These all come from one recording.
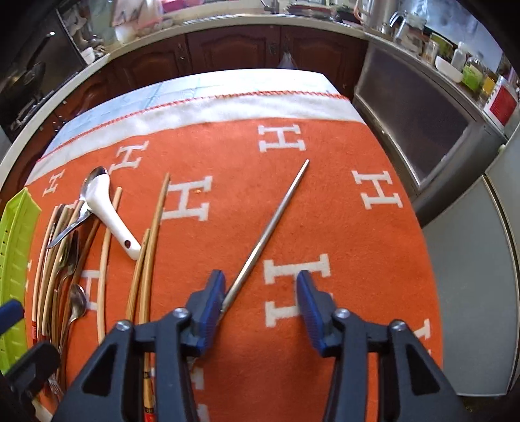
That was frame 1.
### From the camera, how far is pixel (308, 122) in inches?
~8.1 in

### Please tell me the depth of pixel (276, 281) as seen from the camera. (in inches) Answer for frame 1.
~5.0 in

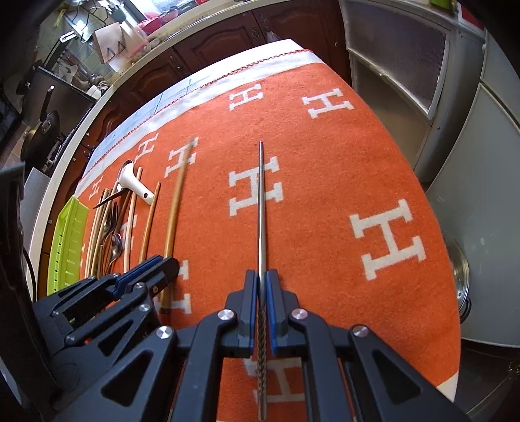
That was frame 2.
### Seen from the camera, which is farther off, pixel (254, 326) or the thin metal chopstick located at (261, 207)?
the thin metal chopstick located at (261, 207)

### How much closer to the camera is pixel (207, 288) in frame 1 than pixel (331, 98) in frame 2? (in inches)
3.0 in

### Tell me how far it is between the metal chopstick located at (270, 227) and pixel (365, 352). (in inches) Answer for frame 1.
~4.1 in

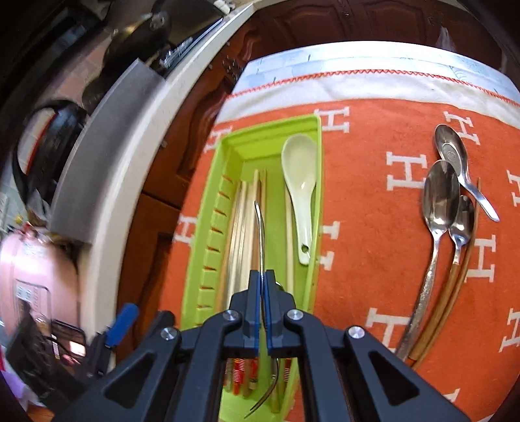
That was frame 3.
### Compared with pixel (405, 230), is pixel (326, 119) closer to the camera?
nope

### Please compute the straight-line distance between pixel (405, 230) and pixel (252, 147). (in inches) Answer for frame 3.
~7.2 in

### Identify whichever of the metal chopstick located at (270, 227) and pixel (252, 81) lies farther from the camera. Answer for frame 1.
pixel (252, 81)

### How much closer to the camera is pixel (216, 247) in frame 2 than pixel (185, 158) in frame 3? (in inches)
7.8 in

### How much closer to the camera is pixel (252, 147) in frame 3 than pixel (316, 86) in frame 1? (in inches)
2.0 in

